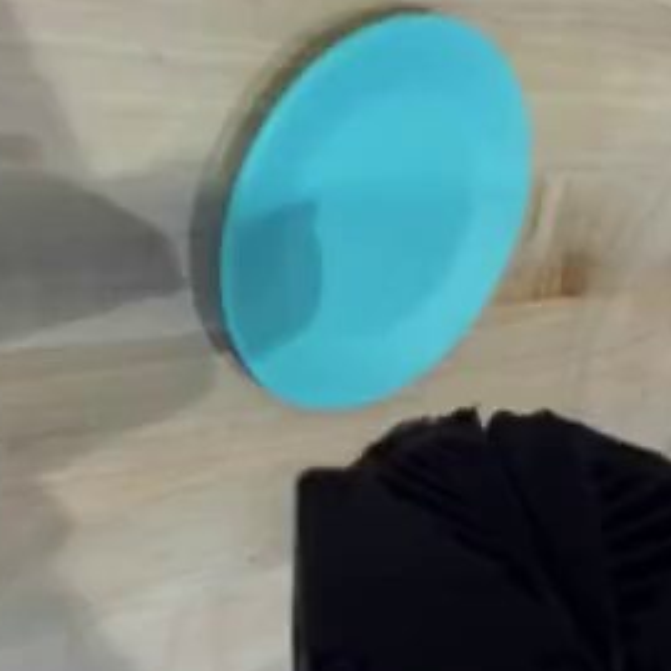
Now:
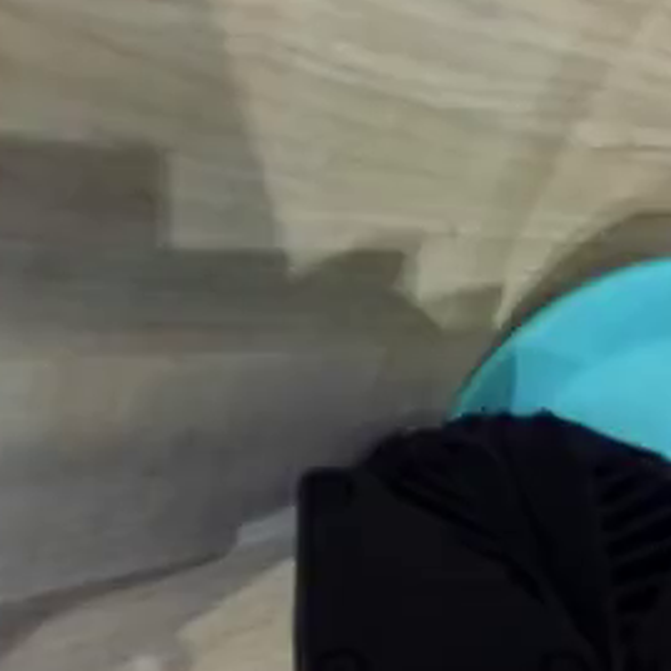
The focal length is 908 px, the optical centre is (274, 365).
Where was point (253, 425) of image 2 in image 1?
out of view
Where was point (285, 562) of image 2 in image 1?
[78, 376]
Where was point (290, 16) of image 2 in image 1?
out of view
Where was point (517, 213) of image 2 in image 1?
[229, 40]
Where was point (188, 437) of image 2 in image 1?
out of view
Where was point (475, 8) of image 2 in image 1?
out of view
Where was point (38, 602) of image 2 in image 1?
out of view
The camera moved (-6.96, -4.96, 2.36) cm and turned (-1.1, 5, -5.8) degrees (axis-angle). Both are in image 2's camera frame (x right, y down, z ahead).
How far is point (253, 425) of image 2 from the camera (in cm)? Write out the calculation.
In image 1: out of view, so can't triangulate
Depth by eye ≈ 16.4 cm
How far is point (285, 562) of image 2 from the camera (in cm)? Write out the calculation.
In image 1: (78, 376)
Lens distortion: small
With the camera's turn undone = (78, 376) rotated by (1.1, -5, 5.8) degrees = (-6, 334)
Disparity in x = -6 - 285 = -291 px
Pixels from centre = -6 - 274 = -280 px
Depth = (focal length · move right - pixels from centre · move ahead) / disparity = (908 · (-6.96) - (-280) · 2.36) / (-291) = (-6319.68 - (-660.8)) / (-291) = -5658.88 / (-291) = 19.4 cm
